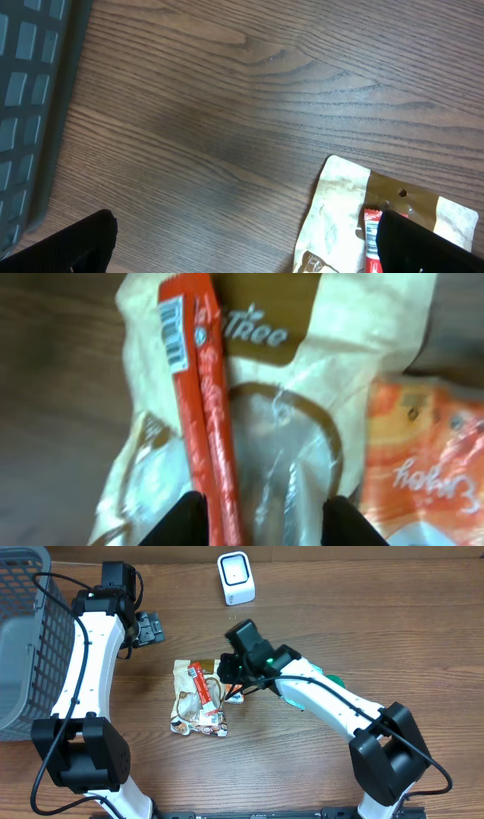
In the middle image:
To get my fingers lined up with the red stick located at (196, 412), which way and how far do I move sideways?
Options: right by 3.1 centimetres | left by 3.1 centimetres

left by 3.1 centimetres

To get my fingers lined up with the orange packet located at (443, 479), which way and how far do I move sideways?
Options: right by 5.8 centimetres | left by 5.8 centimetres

right by 5.8 centimetres

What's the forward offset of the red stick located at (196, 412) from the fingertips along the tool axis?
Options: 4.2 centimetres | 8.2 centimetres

8.2 centimetres

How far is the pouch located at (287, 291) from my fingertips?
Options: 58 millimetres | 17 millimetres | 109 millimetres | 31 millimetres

109 millimetres

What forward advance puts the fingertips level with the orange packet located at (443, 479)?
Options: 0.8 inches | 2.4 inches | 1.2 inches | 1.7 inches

1.7 inches

